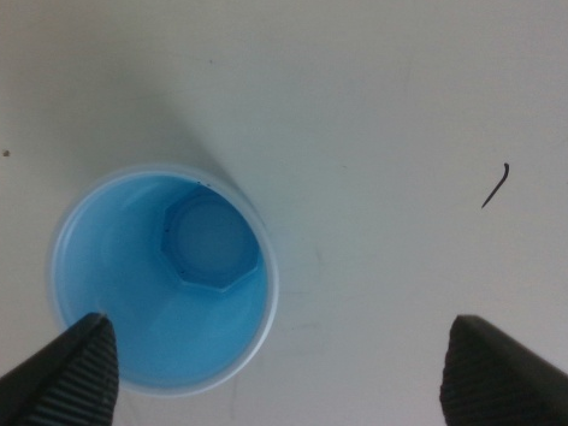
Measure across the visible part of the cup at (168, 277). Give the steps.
Real span ≈ 8.4 cm
Edge pixels: (89, 195), (248, 360)
Apparent span = √((248 - 89)² + (360 - 195)²) = 229 px
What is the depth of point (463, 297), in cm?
23.2
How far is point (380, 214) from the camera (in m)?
0.233
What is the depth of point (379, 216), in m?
0.233
